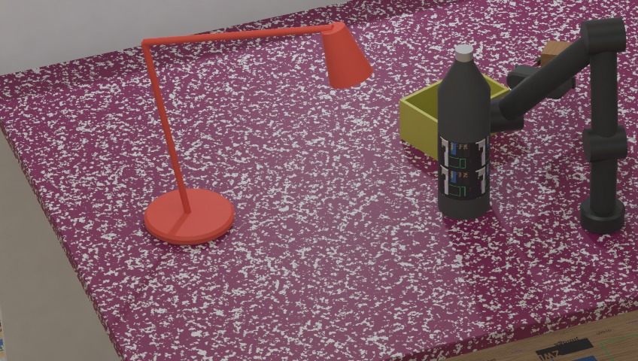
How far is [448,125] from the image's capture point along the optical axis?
456.9 cm

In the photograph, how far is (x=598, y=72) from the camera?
4.49 meters

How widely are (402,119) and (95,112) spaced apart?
1.844 feet

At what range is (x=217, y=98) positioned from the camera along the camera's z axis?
5.00 meters

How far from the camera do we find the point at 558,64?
453.4 cm

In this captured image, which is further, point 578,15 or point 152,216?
point 578,15

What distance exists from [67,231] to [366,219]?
50.6 cm

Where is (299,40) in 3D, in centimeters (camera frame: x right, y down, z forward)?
(-3.6, -26.2, 516.2)

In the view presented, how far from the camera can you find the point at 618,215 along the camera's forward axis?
4.61 m

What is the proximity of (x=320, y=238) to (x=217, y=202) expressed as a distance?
0.20m

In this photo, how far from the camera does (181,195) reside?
4.65 m

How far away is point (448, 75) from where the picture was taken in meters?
4.55

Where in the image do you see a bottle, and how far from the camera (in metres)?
(463, 139), 4.573 metres

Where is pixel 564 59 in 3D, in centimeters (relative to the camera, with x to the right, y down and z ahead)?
(40.2, -19.7, 452.2)

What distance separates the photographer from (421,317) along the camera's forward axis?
4.44m

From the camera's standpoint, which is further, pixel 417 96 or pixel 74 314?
pixel 74 314

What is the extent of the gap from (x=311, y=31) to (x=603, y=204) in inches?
23.61

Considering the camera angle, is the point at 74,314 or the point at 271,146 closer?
the point at 271,146
